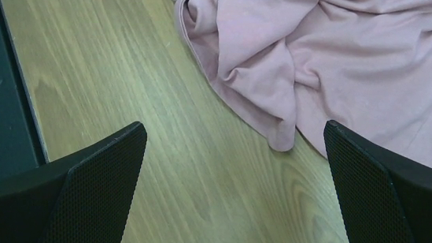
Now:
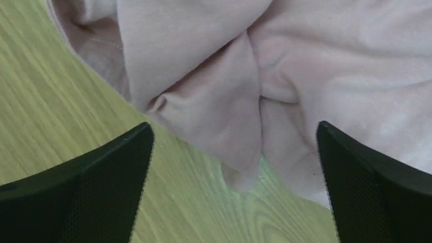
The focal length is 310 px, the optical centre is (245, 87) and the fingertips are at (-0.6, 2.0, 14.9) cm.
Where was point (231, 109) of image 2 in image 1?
[276, 83]
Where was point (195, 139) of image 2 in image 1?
[254, 95]
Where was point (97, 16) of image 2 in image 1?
[203, 27]
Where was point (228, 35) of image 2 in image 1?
[276, 35]
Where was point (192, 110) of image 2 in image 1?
[253, 75]
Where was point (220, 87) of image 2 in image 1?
[270, 64]
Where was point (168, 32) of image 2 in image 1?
[244, 30]
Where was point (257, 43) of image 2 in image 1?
[291, 50]
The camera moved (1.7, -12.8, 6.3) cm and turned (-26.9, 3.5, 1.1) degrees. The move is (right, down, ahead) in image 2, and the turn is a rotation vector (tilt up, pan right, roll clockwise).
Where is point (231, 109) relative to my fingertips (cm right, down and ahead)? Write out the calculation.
Match in image 1: (276, 83)
Lens distortion: small
Corrected for the turn = (276, 83) rotated by (26.9, -3.5, -1.1) degrees = (258, -75)
Shift in y = -75 - 109 = -184 px
Pixels from centre = -75 - 87 = -162 px
Depth = (focal length * move down - pixels from centre * move ahead) / shift = (310 * (-12.8) - (-162) * 6.3) / (-184) = (-3968 - (-1020.6)) / (-184) = -2947.4 / (-184) = 16.0 cm
Right of the camera = (x - centre x) * depth / focal length = (231 - 245) * 16.0 / 310 = -0.7 cm
Down from the camera = (y - centre y) * depth / focal length = (109 - 87) * 16.0 / 310 = 1.1 cm
Offset = (right, down, depth) - fingertips = (-0.7, 1.1, 16.0) - (-0.6, 2.0, 14.9) = (-0.1, -0.9, 1.1) cm
Is that point where the fingertips would close? maybe
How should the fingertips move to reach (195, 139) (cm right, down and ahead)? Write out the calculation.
Match in image 1: (254, 95)
Lens distortion: small
Corrected for the turn = (254, 95) rotated by (26.9, -3.5, -1.1) degrees = (233, -60)
Shift in y = -60 - 139 = -199 px
Pixels from centre = -60 - 87 = -147 px
Depth = (focal length * move down - pixels from centre * move ahead) / shift = (310 * (-12.8) - (-147) * 6.3) / (-199) = (-3968 - (-926.1)) / (-199) = -3041.9 / (-199) = 15.3 cm
Right of the camera = (x - centre x) * depth / focal length = (195 - 245) * 15.3 / 310 = -2.5 cm
Down from the camera = (y - centre y) * depth / focal length = (139 - 87) * 15.3 / 310 = 2.6 cm
Offset = (right, down, depth) - fingertips = (-2.5, 2.6, 15.3) - (-0.6, 2.0, 14.9) = (-1.9, 0.6, 0.4) cm
Is that point where the fingertips would close? yes
